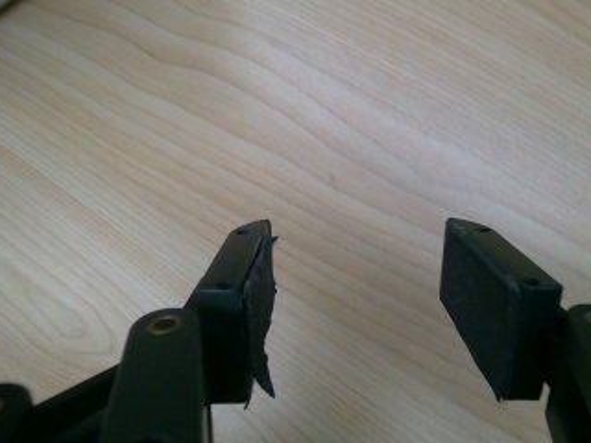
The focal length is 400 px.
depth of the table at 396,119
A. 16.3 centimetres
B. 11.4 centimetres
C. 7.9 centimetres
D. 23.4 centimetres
A
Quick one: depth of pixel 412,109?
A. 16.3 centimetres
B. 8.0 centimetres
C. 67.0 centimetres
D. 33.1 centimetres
A
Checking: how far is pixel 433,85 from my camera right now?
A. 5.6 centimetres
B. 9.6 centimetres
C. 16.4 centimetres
C
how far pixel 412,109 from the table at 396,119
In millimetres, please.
8 millimetres
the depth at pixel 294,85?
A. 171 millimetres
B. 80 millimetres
A
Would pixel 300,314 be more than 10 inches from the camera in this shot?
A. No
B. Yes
A
